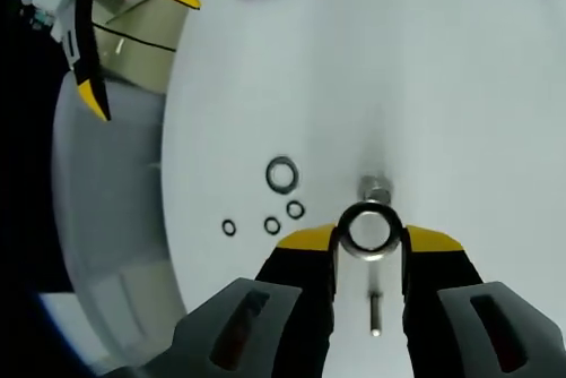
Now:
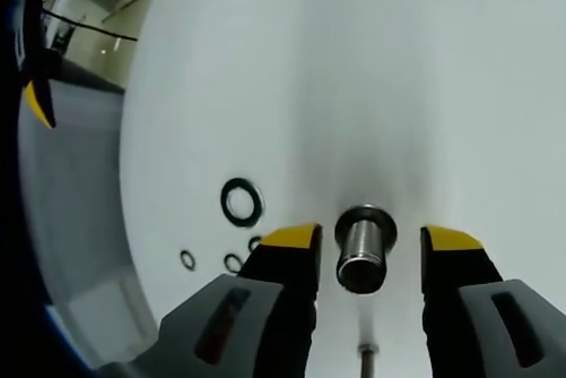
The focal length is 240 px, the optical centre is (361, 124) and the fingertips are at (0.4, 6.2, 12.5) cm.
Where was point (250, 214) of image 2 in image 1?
[289, 183]
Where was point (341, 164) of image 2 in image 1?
[356, 152]
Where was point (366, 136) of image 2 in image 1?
[374, 134]
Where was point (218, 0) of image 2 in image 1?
[253, 23]
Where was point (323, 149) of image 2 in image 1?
[341, 142]
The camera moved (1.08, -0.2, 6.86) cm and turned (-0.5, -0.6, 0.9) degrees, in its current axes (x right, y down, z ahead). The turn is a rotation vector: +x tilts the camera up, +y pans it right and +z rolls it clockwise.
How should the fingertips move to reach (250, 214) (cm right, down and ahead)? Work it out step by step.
Same point in image 1: (289, 183)
Lens distortion: too large to triangulate
Depth by eye ≈ 14.1 cm
Right of the camera ≈ -7.5 cm
Down from the camera ≈ 6.1 cm
Offset = (right, down, depth) − fingertips = (-7.5, 6.1, 14.1) − (0.4, 6.2, 12.5) = (-7.9, -0.1, 1.6) cm
Would closing now pinch that exact spot? no
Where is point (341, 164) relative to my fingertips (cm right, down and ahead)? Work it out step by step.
Same point in image 1: (356, 152)
Lens distortion: small
With the camera's turn undone = (356, 152) rotated by (0.5, 0.6, -0.9) degrees = (359, 150)
Parallax in x = 359 − 341 = 18 px
Pixels from centre = 359 − 361 = -2 px
Depth = (focal length × move right − pixels from centre × move ahead) / parallax = (240 × 1.08 − (-2) × 6.86) / 18 = (259.2 − (-13.72)) / 18 = 272.92 / 18 = 15.2 cm
Right of the camera = (x − centre x) × depth / focal length = (341 − 361) × 15.2 / 240 = -1.3 cm
Down from the camera = (y − centre y) × depth / focal length = (164 − 124) × 15.2 / 240 = 2.5 cm
Offset = (right, down, depth) − fingertips = (-1.3, 2.5, 15.2) − (0.4, 6.2, 12.5) = (-1.7, -3.7, 2.7) cm
Would closing now pinch that exact spot? no
